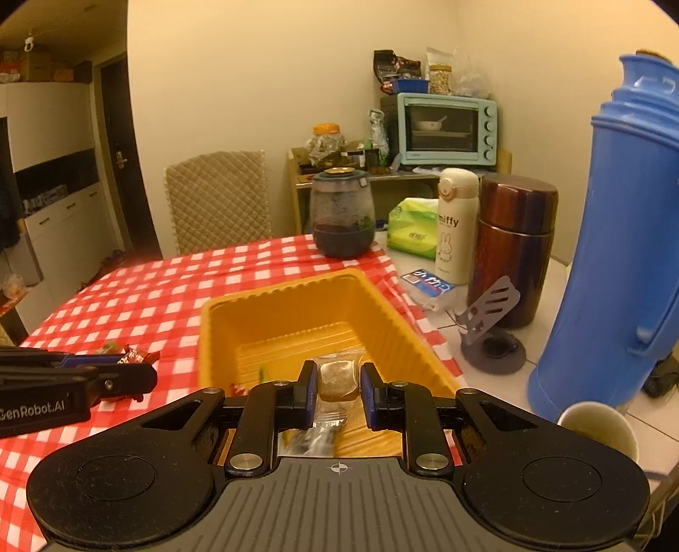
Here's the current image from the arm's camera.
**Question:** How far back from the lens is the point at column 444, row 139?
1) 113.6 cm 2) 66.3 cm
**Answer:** 1

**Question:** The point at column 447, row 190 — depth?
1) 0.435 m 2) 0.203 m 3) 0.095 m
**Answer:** 1

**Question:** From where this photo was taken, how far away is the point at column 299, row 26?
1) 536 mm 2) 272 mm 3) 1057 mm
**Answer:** 3

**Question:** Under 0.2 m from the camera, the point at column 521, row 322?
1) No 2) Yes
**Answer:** 1

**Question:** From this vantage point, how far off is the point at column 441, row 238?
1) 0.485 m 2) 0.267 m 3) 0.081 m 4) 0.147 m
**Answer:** 1

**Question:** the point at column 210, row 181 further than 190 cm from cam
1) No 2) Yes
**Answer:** 1

